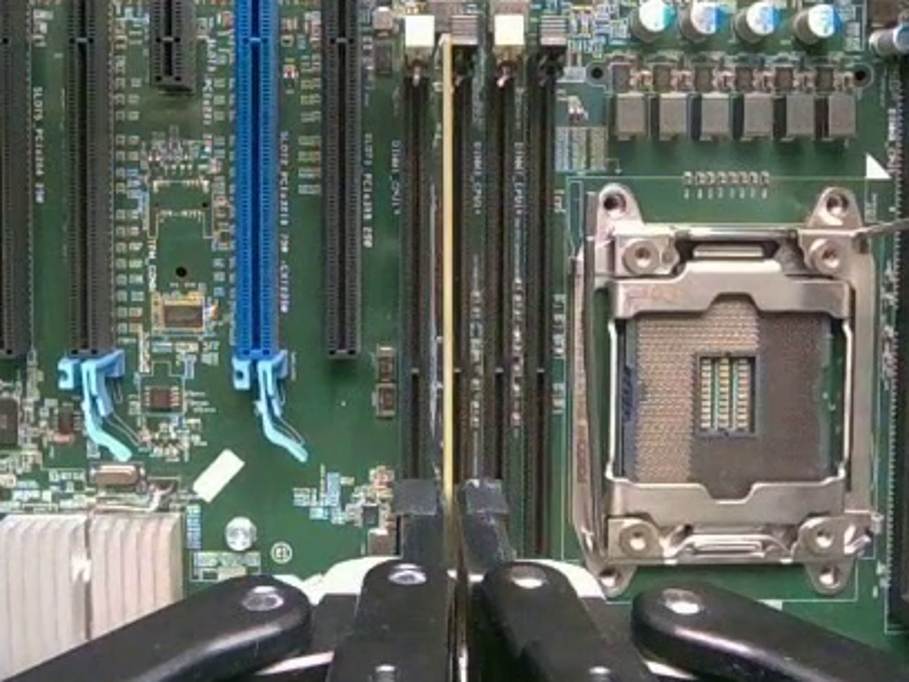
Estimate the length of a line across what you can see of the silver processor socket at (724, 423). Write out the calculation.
Physical span ≈ 8.3 cm
Opposite edges: (722, 226), (726, 563)
Span in pixels = √((726 − 722)² + (563 − 226)²) = 337 px
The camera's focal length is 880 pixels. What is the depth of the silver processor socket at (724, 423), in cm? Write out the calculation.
Depth = focal length × physical span / span in pixels = 880 × 8.3 / 337 = 21.7 cm
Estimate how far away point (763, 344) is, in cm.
21.6
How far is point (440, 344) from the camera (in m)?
0.22
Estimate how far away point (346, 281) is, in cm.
20.9
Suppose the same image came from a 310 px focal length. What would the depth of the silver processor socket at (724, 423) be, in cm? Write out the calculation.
Depth = focal length × physical span / span in pixels = 310 × 8.3 / 337 = 7.6 cm
